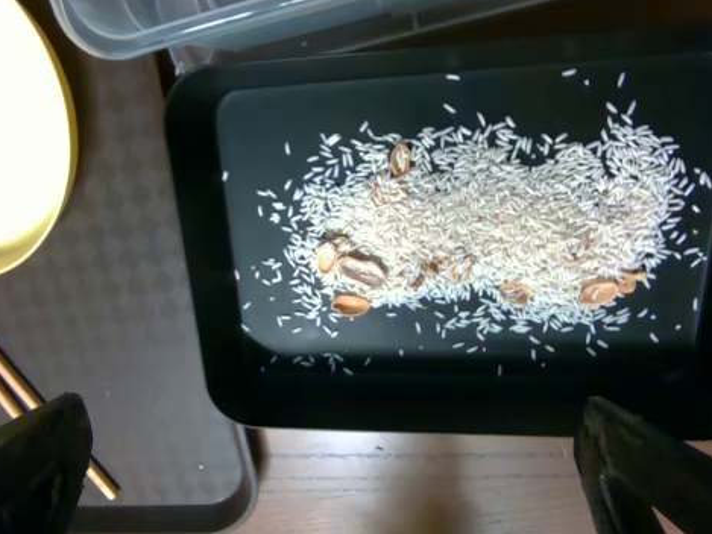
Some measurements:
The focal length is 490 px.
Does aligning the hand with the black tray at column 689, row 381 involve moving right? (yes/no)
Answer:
yes
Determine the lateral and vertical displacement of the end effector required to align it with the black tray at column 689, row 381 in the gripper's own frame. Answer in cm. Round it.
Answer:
right: 19 cm, down: 10 cm
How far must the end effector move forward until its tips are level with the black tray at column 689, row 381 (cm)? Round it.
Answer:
14 cm
